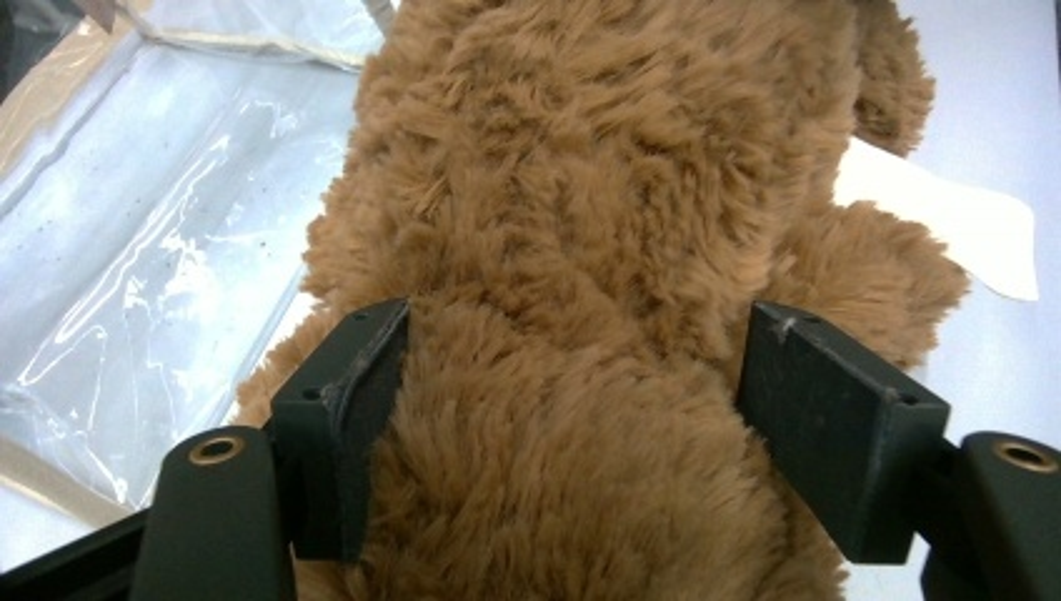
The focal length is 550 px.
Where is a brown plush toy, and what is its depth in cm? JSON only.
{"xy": [589, 251], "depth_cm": 10.3}
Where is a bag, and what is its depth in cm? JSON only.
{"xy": [153, 226], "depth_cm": 27.1}
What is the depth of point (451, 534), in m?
0.08
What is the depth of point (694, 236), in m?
0.10
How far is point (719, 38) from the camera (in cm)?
12.1
